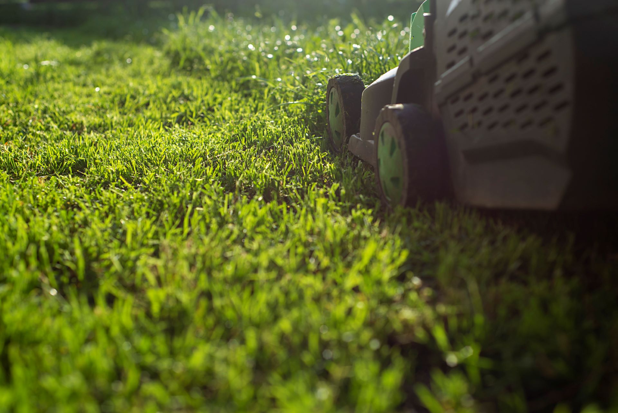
How long is the green plastic part of mower at x=390, y=164 in reality (cm)? Just the number. Answer: 15
